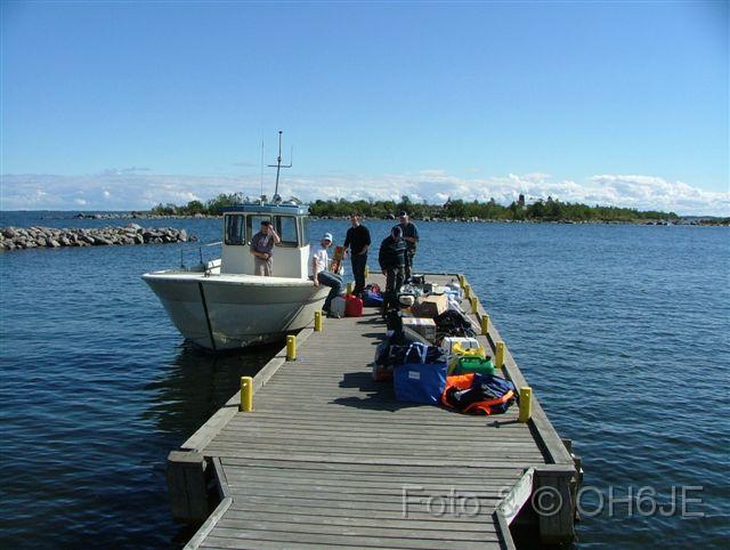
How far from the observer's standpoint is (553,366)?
51.3 ft

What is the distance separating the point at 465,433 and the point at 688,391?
26.5ft

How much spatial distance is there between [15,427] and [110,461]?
2.46 meters

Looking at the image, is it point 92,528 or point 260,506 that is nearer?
point 260,506

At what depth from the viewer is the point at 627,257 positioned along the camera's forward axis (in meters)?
53.8

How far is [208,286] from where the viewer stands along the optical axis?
1352 cm

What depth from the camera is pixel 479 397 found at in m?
8.76

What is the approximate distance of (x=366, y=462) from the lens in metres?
7.12

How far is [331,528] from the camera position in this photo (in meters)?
5.82

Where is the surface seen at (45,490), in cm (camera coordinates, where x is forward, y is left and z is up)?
(877, 423, -284)

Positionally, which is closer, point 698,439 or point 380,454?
point 380,454

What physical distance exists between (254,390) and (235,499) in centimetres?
337

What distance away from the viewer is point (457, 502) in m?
6.29

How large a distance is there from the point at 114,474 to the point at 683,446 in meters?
8.87

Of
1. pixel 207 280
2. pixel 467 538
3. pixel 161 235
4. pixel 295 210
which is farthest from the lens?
pixel 161 235

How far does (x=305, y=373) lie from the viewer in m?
10.7

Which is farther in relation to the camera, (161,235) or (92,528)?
(161,235)

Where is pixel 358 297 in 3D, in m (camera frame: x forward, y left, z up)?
(16.77, 0.16, -0.56)

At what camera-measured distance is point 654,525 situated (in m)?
8.25

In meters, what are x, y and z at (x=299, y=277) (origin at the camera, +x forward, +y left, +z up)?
(16.14, 1.59, -0.07)

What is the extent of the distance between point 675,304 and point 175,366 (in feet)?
65.3

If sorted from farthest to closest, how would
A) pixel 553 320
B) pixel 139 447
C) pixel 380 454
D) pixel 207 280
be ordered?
pixel 553 320 > pixel 207 280 > pixel 139 447 > pixel 380 454

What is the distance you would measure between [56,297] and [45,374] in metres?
12.4
